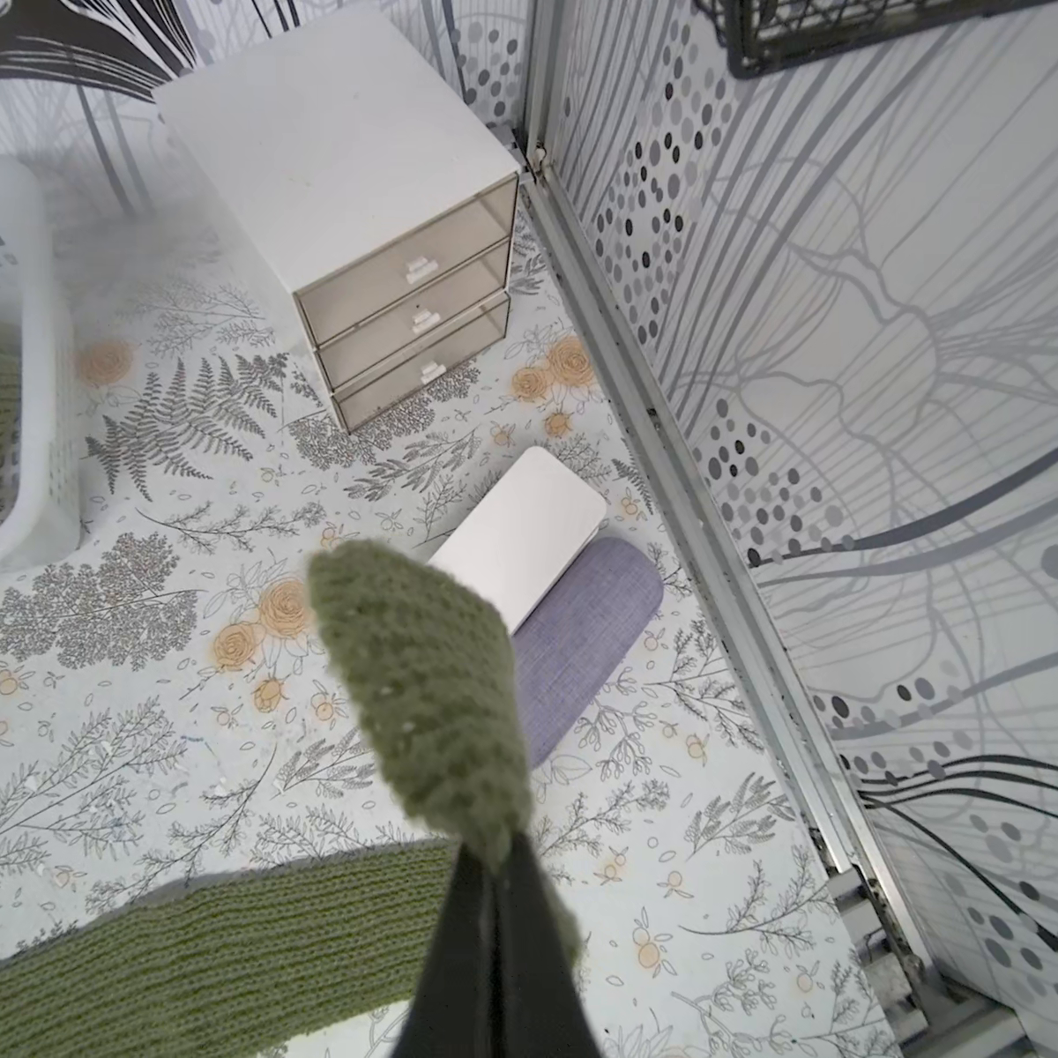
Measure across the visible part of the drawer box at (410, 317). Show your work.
Actual span ≈ 14.5 cm
Opposite edges: (324, 371), (507, 259)
Span in the image = √((507 - 324)² + (371 - 259)²) = 215 px
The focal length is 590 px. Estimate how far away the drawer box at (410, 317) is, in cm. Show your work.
Distance = focal length × actual span / span in the image = 590 × 14.5 / 215 = 39.8 cm
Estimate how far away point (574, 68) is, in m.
0.51
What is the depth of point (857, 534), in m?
0.36
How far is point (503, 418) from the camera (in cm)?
46.2
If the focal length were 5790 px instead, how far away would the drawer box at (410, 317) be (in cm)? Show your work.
Distance = focal length × actual span / span in the image = 5790 × 14.5 / 215 = 390.5 cm
